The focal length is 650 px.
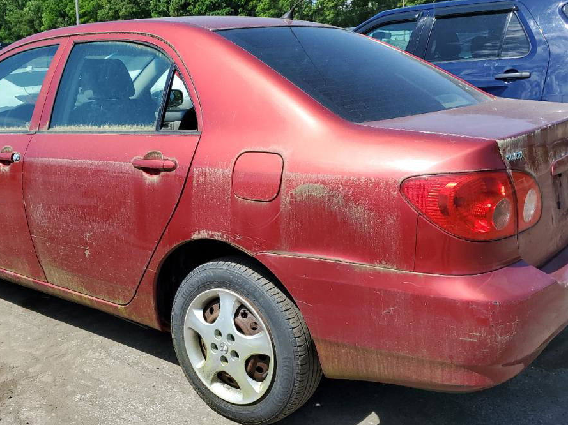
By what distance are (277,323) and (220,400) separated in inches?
21.7

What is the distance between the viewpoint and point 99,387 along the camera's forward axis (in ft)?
10.1

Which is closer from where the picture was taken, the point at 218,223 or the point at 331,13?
the point at 218,223

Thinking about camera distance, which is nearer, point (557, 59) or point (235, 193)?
point (235, 193)

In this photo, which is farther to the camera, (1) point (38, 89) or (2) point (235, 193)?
(1) point (38, 89)

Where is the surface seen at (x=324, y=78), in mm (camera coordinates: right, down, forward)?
(166, -553, 2719)

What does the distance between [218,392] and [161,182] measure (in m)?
0.94

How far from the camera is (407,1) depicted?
58842mm

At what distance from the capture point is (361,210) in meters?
2.21

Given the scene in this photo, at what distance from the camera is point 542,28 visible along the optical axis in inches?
230

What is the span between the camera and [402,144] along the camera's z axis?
2.21 metres

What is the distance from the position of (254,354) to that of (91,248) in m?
1.02

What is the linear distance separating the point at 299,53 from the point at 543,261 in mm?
1320

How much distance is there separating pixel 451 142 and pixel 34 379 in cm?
230

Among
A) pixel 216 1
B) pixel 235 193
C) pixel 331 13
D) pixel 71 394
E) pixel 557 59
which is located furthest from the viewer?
pixel 216 1

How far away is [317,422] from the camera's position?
109 inches

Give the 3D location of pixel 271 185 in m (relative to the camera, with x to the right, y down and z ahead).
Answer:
(-0.05, -0.10, 2.39)

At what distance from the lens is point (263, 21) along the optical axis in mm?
3257

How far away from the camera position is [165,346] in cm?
355

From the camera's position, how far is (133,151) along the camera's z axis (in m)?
2.86

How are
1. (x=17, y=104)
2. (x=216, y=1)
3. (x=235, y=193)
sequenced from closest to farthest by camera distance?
(x=235, y=193) → (x=17, y=104) → (x=216, y=1)

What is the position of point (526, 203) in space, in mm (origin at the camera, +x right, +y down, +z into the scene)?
(822, -29, 2268)

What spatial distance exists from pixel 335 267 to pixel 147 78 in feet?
4.51
